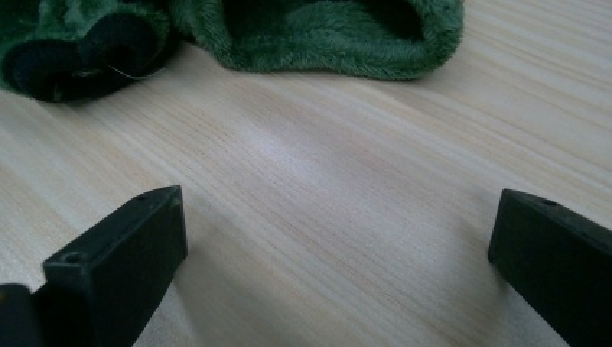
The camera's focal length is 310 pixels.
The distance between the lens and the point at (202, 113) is 0.12 m.
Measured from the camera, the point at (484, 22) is 0.15 m away.
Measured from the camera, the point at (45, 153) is 0.11 m away.
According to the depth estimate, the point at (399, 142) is 0.12 m from the camera.
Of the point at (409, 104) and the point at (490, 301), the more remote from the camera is the point at (409, 104).
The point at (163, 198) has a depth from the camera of 0.07 m.
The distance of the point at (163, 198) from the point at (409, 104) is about 0.10 m.
